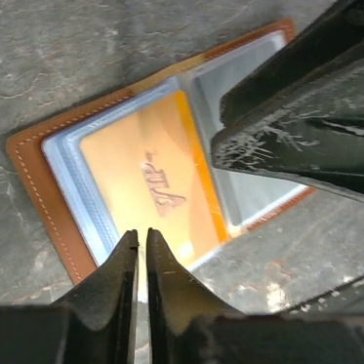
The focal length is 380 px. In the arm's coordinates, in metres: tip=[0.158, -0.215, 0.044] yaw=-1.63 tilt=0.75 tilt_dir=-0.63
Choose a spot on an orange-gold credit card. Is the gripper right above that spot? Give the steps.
Orange-gold credit card: at (140, 166)
Going straight down, the gripper lands at: (110, 220)
Error right in the image ≈ 0.015 m
Error up in the image ≈ 0.024 m
Image right, in the arm's axes = (cos(yaw), sin(yaw)) = (cos(-1.63), sin(-1.63)) = (-0.059, -0.998)
Image up, in the arm's axes = (-sin(yaw), cos(yaw)) = (0.998, -0.059)
Move = error right · image right + error up · image up = 0.015 · (-0.059, -0.998) + 0.024 · (0.998, -0.059) = (0.023, -0.016) m
New position = tip + move = (0.158, -0.215) + (0.023, -0.016) = (0.181, -0.231) m
Length of the move = √(0.023² + (-0.016)²) = 0.028 m
Lined up (within 0.02 m)? 0.028 ≥ 0.02, so no
